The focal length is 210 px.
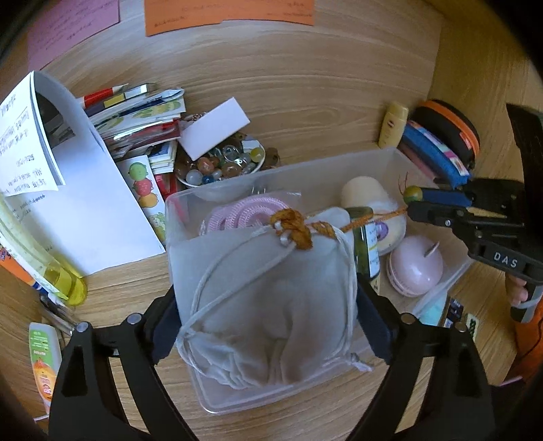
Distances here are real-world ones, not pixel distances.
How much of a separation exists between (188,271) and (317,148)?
31.7 centimetres

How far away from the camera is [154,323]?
0.216 feet

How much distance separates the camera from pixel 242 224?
165 mm

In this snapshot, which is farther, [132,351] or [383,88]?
[383,88]

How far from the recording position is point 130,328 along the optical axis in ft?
0.197

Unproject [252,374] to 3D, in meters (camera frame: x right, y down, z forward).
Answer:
(-0.008, 0.063, 0.067)

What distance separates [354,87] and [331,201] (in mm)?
211

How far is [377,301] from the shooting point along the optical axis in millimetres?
77

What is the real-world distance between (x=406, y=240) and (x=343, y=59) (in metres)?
0.268

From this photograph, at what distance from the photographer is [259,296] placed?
0.264ft

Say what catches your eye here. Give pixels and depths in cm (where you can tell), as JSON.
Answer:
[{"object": "orange braided cord", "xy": [358, 223]}, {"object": "grey drawstring pouch", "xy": [272, 288], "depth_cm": 8.3}, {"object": "clear plastic bin", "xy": [305, 170]}, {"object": "pink round case", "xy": [416, 268], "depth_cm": 15.2}]

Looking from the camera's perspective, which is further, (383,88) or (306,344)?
(383,88)

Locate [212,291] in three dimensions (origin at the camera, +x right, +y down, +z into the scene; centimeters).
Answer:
(-2.4, 2.9, 8.0)

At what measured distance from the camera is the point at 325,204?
239 millimetres

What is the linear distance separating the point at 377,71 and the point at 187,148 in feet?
1.086

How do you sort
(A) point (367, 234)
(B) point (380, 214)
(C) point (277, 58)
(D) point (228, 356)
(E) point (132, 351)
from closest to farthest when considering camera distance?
1. (E) point (132, 351)
2. (D) point (228, 356)
3. (A) point (367, 234)
4. (B) point (380, 214)
5. (C) point (277, 58)

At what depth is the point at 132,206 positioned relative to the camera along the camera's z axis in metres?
0.156

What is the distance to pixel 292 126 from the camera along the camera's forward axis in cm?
29.6
